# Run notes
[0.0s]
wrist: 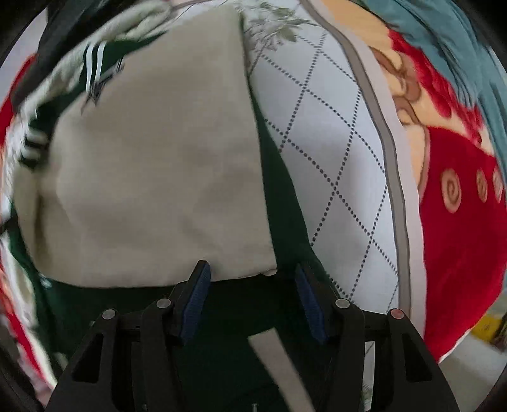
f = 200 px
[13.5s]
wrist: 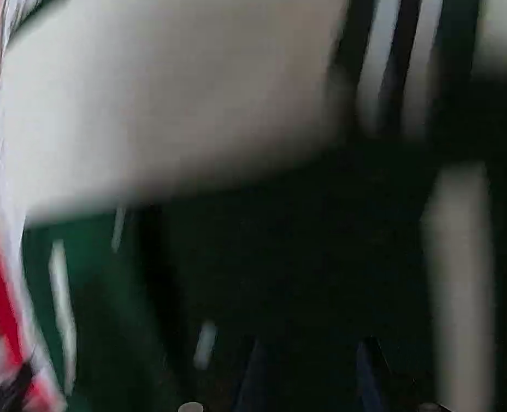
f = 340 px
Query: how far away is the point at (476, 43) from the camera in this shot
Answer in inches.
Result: Looks like 4.3 inches.
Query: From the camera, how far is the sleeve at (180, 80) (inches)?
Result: Its depth is about 7.3 inches.
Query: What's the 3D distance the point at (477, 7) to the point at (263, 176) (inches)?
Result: That's roughly 5.2 inches.
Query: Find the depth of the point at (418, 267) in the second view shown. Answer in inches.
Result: Around 5.4 inches.
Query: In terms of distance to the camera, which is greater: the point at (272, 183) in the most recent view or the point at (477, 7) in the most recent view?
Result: Probably the point at (272, 183) in the most recent view.
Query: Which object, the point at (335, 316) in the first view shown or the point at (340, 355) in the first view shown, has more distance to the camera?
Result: The point at (335, 316) in the first view shown is more distant.
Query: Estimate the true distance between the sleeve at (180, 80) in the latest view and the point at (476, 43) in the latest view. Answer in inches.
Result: Best guess: 6.1 inches.
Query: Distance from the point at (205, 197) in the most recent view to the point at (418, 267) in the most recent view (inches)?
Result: They're about 4.7 inches apart.
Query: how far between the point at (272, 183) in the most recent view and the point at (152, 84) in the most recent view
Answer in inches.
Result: It's about 4.1 inches.
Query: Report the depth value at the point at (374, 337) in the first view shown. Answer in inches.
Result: About 2.3 inches.
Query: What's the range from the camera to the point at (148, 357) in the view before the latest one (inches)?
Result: The depth is 1.7 inches.
